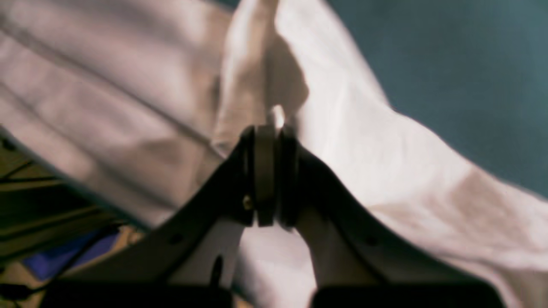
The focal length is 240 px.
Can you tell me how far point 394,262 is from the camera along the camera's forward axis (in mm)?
50

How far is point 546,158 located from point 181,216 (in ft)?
0.826

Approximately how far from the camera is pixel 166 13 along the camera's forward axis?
7.34 inches

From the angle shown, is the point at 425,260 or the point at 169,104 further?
the point at 169,104

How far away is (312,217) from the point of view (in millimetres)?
80

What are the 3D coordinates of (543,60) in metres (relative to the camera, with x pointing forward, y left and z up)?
(0.171, -0.202, 0.071)

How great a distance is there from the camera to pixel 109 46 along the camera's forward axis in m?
0.185

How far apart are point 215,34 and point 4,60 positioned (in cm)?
17.6

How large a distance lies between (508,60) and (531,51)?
0.061 ft

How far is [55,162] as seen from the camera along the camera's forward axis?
0.602 feet

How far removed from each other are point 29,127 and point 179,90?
0.125 metres

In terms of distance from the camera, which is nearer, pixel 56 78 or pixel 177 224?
pixel 177 224

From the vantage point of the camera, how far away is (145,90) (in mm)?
184

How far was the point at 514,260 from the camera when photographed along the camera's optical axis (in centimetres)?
15.9

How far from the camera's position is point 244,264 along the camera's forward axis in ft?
0.586

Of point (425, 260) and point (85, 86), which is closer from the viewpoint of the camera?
point (425, 260)

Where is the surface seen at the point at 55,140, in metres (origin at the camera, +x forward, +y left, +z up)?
(0.184, 0.174, 0.011)

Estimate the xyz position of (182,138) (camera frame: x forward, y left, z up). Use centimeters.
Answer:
(18.2, 7.1, 1.2)

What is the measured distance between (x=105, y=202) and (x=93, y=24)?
0.469ft

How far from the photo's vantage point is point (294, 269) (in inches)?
7.00

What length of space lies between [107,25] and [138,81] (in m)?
0.053
